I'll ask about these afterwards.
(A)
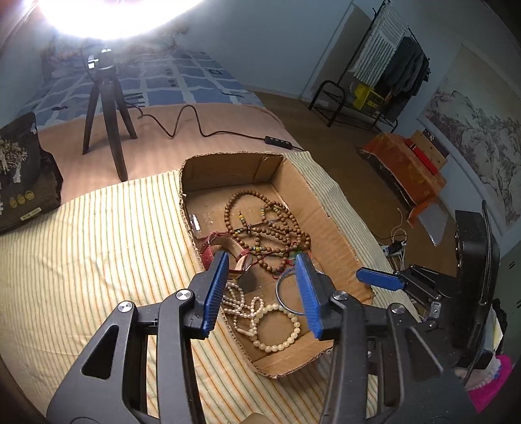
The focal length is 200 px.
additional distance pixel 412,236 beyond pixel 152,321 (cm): 100.1
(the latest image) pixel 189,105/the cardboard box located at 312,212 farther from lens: pixel 189,105
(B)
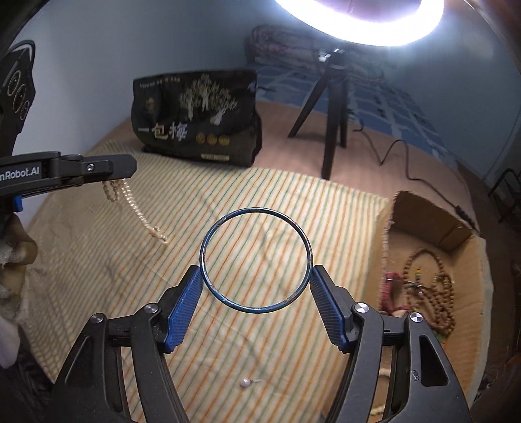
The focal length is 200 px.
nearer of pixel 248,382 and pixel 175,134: pixel 248,382
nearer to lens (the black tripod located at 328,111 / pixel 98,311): pixel 98,311
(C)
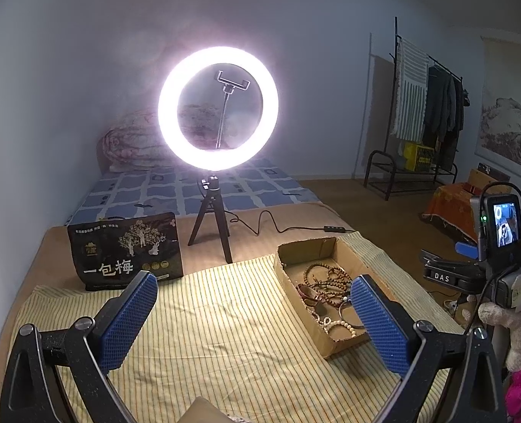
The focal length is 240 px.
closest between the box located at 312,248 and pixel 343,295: pixel 343,295
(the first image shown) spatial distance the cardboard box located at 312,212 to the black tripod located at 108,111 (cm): 33.4
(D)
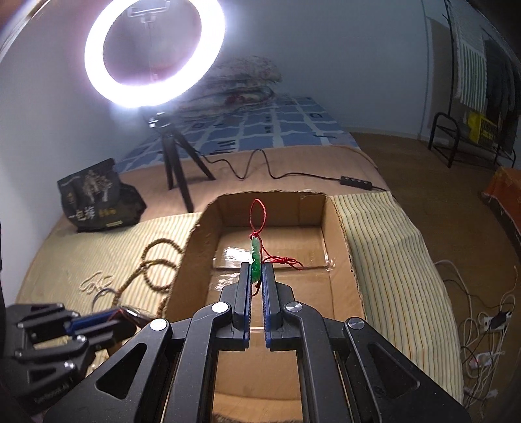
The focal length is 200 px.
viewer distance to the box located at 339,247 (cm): 21.3
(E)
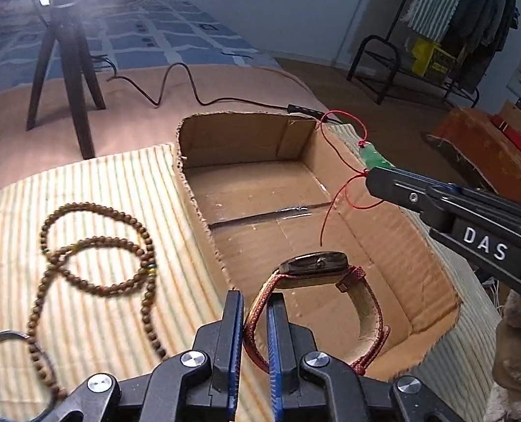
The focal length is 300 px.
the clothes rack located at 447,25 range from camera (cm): 147.4
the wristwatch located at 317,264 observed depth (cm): 11.6
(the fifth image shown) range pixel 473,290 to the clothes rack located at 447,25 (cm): 207.4
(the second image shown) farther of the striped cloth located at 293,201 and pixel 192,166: pixel 192,166
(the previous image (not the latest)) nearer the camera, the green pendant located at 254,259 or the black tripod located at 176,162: green pendant
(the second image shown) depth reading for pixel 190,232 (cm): 23.6
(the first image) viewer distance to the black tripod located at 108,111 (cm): 19.7
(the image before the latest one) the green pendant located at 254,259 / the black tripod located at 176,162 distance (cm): 30.2
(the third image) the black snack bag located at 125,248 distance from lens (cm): 40.8
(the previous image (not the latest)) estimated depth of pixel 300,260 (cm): 25.3
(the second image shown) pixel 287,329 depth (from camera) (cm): 17.0
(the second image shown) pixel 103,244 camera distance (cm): 22.1
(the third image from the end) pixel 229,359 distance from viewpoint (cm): 31.9
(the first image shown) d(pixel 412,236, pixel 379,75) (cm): 158.3
